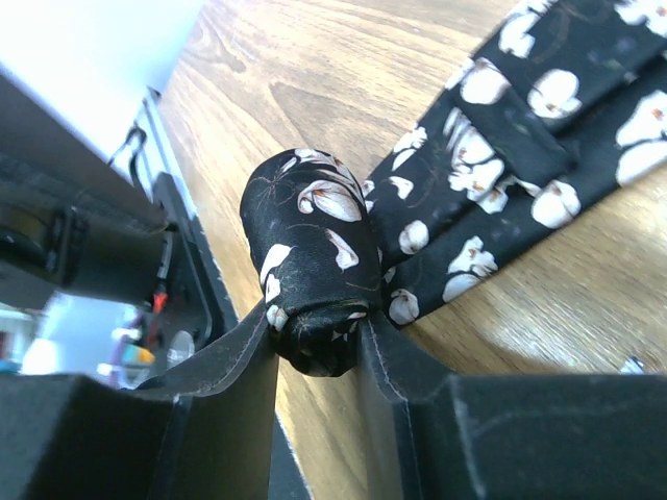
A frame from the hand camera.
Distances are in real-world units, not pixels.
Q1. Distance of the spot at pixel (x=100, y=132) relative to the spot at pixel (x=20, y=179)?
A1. 48.8 centimetres

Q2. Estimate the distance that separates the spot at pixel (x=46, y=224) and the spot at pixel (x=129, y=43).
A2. 33.2 centimetres

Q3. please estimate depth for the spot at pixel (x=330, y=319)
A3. 10.6 centimetres

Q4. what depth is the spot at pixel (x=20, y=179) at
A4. 8.6 centimetres

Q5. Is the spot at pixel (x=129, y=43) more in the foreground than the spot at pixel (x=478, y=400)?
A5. nope

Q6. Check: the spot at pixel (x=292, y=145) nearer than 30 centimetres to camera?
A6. yep

